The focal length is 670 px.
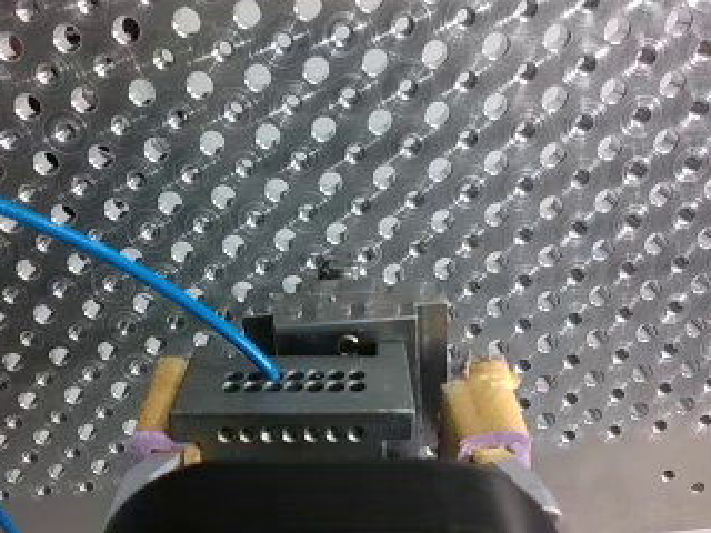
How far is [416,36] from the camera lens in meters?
0.24

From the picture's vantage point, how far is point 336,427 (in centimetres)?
12.1

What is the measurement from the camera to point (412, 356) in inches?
5.61

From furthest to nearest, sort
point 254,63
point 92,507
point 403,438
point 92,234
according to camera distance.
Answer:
point 92,507 → point 92,234 → point 254,63 → point 403,438

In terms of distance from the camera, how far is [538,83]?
25.0cm

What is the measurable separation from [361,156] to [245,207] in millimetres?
49

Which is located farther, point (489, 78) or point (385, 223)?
point (385, 223)

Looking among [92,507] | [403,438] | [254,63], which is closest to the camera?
[403,438]

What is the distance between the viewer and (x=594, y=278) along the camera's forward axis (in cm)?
28.7

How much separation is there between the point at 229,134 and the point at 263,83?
2.3cm

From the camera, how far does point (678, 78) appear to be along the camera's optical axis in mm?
252

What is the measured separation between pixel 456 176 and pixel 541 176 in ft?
0.11

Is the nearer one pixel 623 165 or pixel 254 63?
pixel 254 63

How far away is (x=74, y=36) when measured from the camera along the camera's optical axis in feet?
0.77

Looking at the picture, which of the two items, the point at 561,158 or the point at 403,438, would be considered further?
the point at 561,158

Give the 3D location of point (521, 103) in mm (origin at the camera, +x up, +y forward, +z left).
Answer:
(60, 253, -61)

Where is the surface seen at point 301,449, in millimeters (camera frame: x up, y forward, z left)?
(-34, 123, 10)

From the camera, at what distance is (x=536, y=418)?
1.038ft

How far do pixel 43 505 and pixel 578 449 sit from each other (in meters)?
0.26

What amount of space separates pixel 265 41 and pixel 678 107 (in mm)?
154

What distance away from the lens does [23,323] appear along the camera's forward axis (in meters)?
0.28

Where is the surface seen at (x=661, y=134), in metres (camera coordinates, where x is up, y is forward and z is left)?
(0.050, 0.261, -0.115)

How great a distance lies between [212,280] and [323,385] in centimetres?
15.7
